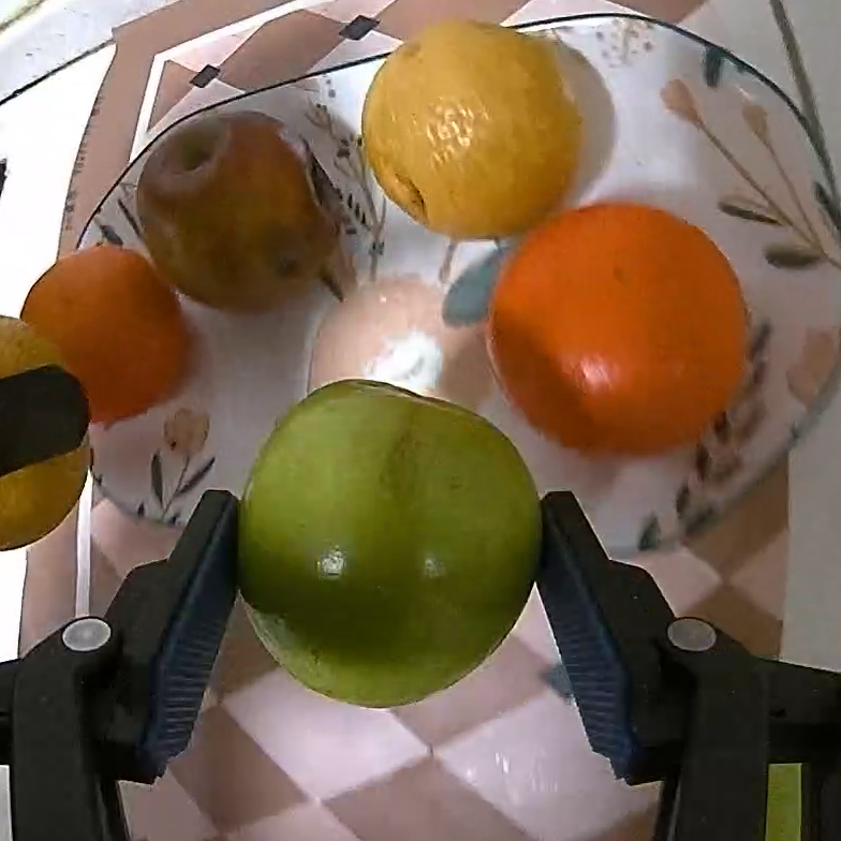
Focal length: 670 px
Of the large green fruit @ column 387, row 510 and the flower-patterned plate, the one farther from the camera is the flower-patterned plate.
The real width of the large green fruit @ column 387, row 510 is roughly 5 centimeters.
